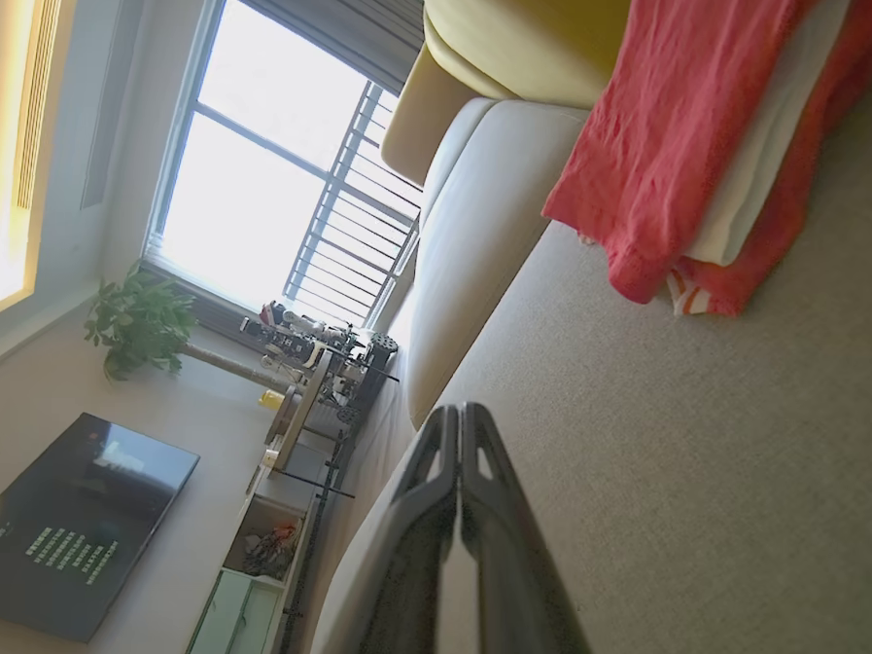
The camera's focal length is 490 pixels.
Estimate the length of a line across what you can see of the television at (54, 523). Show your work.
Real size ≈ 70.1 cm
Endpoints: (3, 492), (131, 569)
Size in the image = sqrt((131 - 3)^2 + (569 - 492)^2) = 149 px
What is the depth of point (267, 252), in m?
4.060
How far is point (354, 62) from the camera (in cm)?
331.1
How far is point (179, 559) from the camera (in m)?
2.375
